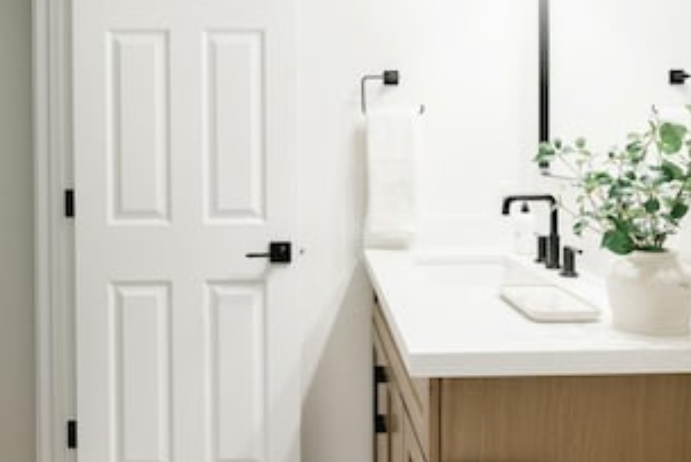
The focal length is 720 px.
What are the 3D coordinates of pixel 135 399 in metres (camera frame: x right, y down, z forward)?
(-0.67, 0.52, 2.32)

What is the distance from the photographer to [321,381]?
250 cm

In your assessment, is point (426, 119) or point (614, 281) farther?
point (426, 119)

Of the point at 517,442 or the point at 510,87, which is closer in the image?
the point at 517,442

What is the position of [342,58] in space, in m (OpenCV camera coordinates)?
(-0.01, -0.58, 2.35)

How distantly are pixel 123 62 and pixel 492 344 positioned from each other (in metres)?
1.50

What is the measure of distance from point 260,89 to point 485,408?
1322 millimetres

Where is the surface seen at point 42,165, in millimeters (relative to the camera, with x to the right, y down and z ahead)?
(-973, -214, 2257)

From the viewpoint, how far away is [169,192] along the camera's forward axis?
7.42 ft

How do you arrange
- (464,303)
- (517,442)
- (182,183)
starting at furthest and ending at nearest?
(182,183) > (464,303) > (517,442)

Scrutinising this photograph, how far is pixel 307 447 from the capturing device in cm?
252

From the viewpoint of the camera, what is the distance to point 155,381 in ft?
7.62

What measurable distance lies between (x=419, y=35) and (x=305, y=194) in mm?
655

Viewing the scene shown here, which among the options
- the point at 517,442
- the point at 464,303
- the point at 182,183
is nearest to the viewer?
the point at 517,442

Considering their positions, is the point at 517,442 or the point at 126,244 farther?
the point at 126,244

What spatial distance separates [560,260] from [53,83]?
164 centimetres

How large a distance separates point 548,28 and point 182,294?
1407mm

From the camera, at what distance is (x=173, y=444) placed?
235 centimetres

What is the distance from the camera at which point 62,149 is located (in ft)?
7.38

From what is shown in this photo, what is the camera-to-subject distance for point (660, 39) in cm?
150

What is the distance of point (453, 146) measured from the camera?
2.42 m

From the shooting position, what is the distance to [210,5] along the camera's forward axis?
2196 mm

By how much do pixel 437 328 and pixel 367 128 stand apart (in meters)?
1.05
